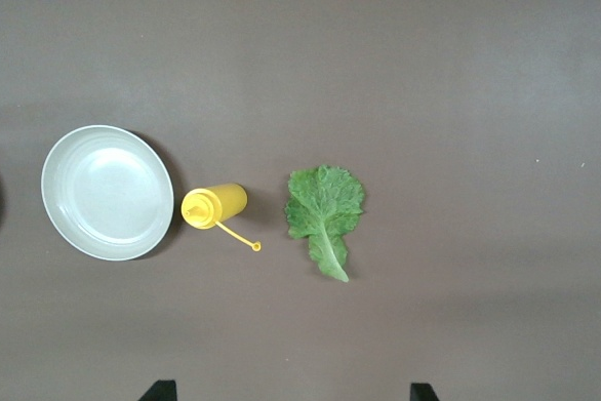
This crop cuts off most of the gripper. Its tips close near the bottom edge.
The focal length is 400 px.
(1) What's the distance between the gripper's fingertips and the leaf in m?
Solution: 0.427 metres
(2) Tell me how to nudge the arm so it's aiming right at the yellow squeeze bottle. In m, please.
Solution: left 0.115 metres, then up 0.074 metres
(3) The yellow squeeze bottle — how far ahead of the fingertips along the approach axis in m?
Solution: 0.301 metres
